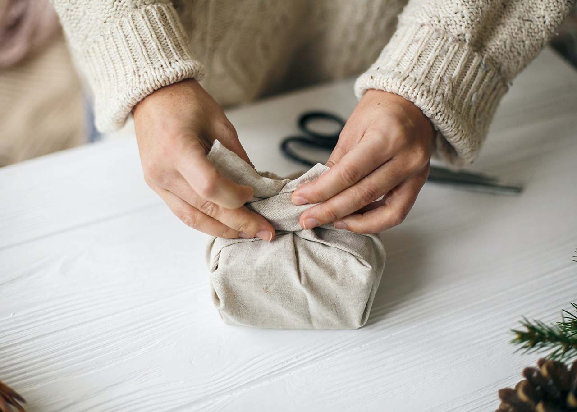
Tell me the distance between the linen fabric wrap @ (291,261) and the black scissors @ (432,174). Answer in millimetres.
~175mm
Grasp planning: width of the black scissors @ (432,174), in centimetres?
~8.6cm
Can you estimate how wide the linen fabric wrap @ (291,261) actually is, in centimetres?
~11.5cm
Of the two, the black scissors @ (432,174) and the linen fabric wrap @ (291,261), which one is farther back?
the black scissors
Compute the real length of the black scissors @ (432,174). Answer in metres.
~0.198m
